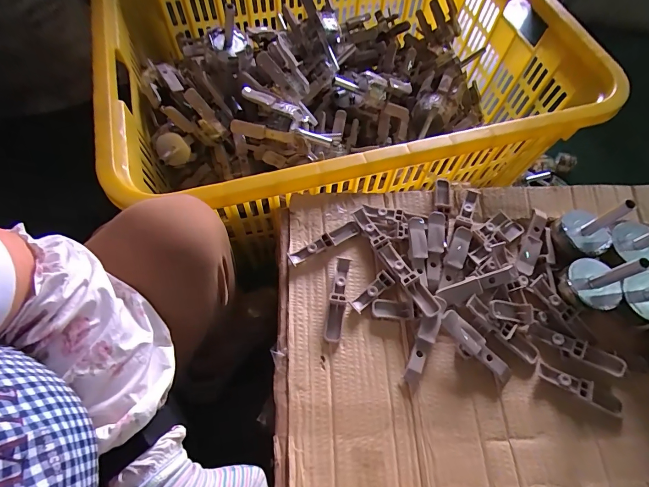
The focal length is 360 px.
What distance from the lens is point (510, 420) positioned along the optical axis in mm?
385

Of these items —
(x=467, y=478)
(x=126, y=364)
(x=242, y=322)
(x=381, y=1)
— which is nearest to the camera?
(x=126, y=364)

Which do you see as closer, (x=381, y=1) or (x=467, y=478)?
(x=467, y=478)

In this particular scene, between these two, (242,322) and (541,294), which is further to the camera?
(242,322)

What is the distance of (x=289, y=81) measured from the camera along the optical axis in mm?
660

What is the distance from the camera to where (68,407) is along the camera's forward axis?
24.4 centimetres

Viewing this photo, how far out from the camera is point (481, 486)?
0.355m

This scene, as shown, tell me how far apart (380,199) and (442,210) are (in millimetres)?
83

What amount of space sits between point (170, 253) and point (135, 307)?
70mm

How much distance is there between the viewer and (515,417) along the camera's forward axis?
386 millimetres

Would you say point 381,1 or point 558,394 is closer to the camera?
point 558,394

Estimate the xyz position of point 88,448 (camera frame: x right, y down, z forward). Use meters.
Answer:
(-0.162, 0.141, 0.246)

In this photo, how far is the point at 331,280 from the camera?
43.2 cm

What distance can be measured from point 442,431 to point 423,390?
4.3 cm

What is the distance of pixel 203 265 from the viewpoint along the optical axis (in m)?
0.399

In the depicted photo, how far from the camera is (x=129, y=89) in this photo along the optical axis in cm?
69.5

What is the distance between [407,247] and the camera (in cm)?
45.7

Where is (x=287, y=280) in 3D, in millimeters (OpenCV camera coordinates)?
(-45, 45, 434)

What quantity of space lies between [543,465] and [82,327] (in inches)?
18.18

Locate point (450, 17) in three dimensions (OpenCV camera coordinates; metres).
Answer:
(0.304, -0.545, 0.866)

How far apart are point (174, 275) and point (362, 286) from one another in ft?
0.706

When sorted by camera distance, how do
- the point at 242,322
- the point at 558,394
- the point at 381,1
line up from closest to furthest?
the point at 558,394, the point at 242,322, the point at 381,1

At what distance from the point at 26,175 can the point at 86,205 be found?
176 mm
